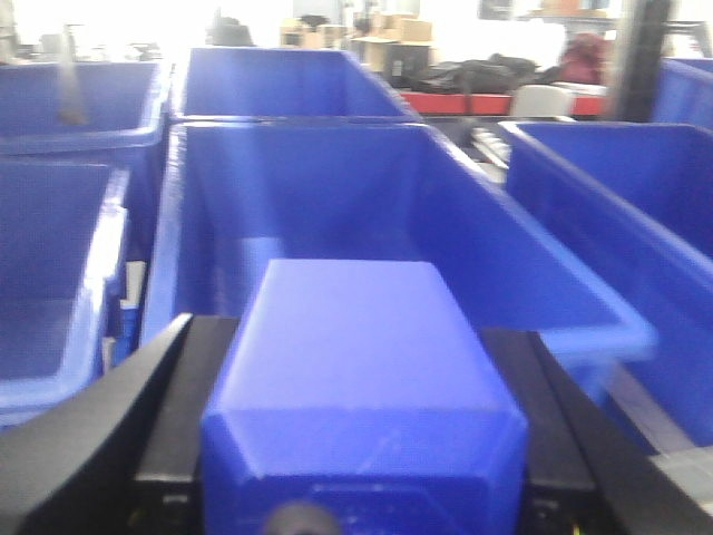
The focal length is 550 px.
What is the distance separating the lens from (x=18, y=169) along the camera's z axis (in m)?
0.56

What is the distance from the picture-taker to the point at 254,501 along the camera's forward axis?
6.4 centimetres

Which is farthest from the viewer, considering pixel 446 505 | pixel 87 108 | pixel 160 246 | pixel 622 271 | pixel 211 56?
pixel 211 56

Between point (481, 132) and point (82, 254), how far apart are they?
810 millimetres

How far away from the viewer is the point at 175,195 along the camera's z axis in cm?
51.9

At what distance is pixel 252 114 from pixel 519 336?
3.639 ft

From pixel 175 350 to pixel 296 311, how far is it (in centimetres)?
2.4

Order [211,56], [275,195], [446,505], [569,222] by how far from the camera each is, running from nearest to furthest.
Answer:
1. [446,505]
2. [569,222]
3. [275,195]
4. [211,56]

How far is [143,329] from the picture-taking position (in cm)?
34.4

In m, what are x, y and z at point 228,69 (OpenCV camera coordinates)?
(-0.233, -0.346, 1.108)

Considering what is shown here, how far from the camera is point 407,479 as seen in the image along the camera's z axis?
0.07 meters

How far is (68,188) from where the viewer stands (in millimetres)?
573

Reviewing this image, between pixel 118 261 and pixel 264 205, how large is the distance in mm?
344

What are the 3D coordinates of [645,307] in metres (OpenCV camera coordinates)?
(0.301, 0.066, 0.554)

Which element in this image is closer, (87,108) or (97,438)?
(97,438)

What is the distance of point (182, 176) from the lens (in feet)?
1.84

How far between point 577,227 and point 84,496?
0.65 metres

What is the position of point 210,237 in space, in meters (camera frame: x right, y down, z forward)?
(-0.182, -0.005, 0.742)

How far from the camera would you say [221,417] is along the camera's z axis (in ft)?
0.23

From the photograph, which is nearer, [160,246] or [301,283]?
[301,283]

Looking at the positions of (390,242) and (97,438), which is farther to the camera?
(390,242)

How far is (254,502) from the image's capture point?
64mm

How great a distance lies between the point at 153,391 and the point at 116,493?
17 mm
